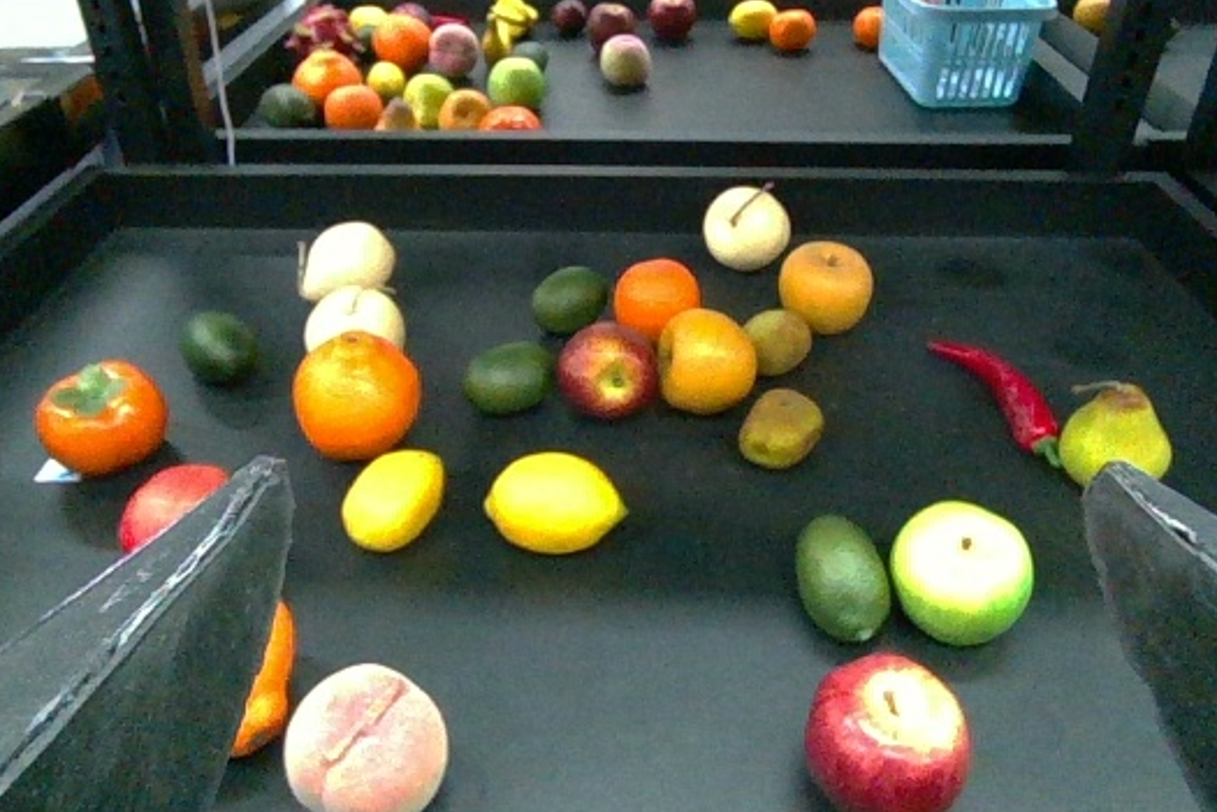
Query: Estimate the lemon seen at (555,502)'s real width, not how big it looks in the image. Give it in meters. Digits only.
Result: 0.079
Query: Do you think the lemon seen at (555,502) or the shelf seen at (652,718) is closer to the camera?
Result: shelf
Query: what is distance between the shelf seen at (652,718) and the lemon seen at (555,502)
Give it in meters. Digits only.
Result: 0.151
